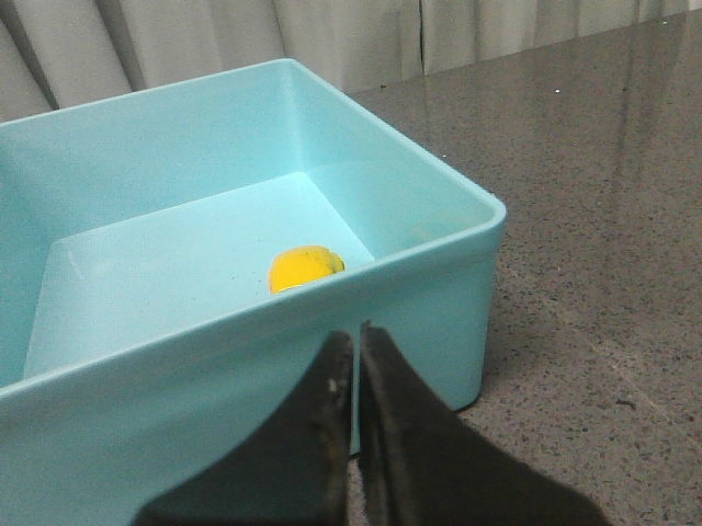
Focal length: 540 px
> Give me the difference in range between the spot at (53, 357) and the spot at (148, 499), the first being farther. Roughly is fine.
The spot at (53, 357) is farther by 0.11 m.
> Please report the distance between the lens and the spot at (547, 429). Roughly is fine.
Somewhere near 0.24 m.
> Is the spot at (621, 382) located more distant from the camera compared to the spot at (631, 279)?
No
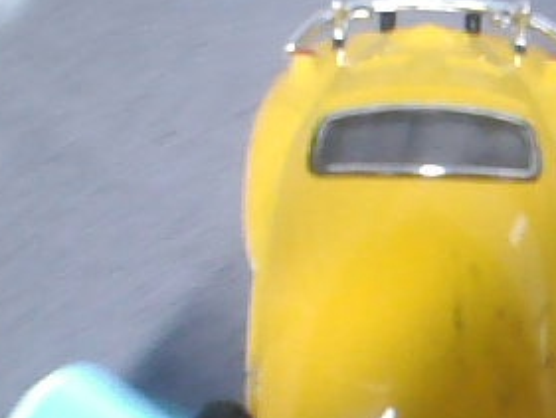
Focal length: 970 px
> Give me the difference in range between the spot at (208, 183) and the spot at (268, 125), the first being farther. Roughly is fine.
The spot at (208, 183) is farther by 0.32 m.
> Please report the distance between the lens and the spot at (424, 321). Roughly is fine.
Somewhere near 0.09 m.
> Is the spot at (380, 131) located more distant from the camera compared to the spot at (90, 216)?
No
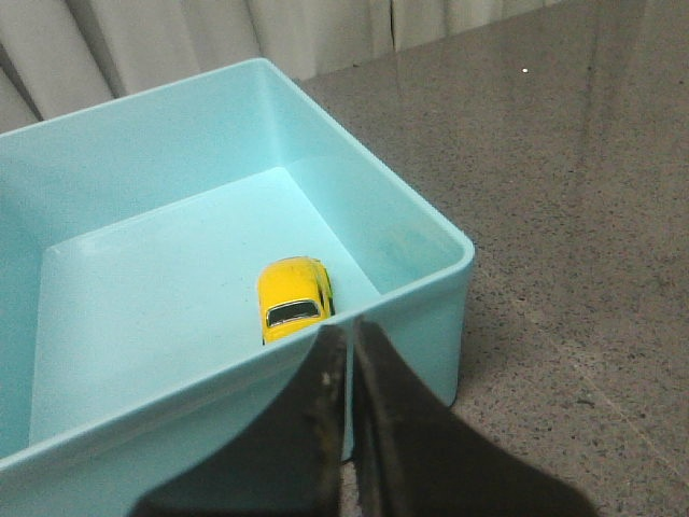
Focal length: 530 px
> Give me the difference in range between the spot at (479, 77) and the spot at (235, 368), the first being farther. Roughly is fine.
The spot at (479, 77) is farther by 0.41 m.
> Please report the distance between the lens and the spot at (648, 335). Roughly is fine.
Somewhere near 0.30 m.
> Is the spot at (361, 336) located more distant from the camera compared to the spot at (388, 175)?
No
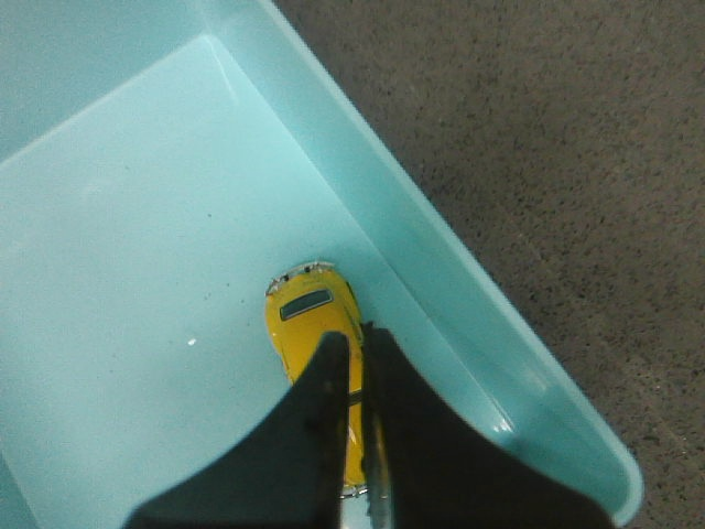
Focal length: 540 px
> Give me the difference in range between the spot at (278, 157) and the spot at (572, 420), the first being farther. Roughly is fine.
The spot at (278, 157) is farther by 0.11 m.
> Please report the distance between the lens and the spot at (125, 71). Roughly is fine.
Somewhere near 0.29 m.
